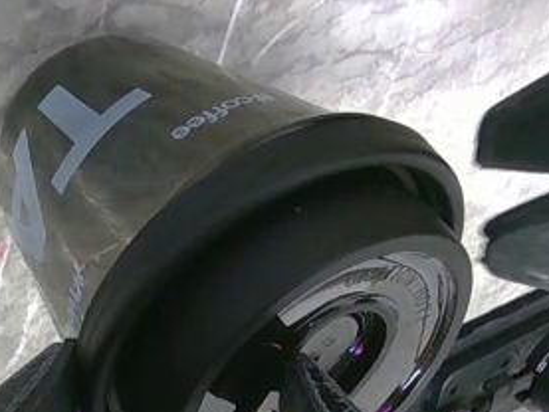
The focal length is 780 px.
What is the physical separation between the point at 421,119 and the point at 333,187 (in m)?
0.18

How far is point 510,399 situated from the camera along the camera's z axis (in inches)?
18.13

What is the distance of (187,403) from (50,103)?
0.09 metres

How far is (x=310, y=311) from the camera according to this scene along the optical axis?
13.5 cm

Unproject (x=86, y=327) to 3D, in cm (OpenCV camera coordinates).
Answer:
(-3.2, 2.0, 12.7)

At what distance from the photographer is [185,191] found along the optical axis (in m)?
0.12

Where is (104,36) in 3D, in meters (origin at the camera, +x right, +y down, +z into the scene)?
(-0.044, -0.044, 0.202)

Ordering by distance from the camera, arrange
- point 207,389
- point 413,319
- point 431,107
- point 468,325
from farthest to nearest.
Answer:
point 468,325, point 431,107, point 413,319, point 207,389

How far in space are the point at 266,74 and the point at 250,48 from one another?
0.01 metres

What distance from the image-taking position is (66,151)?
15.9cm

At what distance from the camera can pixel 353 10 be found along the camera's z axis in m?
0.25

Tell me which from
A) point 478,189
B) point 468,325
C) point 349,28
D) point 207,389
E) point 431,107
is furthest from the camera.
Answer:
point 468,325

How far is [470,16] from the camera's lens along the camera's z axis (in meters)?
0.29

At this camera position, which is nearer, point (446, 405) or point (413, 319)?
point (413, 319)

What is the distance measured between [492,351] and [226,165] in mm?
326

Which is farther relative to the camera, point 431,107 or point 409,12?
point 431,107

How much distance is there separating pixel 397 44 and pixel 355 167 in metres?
0.15

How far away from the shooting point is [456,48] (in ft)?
0.96

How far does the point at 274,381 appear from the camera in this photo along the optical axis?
0.464ft

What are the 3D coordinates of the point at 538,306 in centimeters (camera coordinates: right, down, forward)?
(14.7, 5.7, 44.3)

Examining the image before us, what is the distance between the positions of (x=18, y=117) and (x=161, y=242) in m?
0.08

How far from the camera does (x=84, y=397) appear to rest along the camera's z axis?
0.428ft

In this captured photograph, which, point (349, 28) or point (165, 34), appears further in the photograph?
point (349, 28)
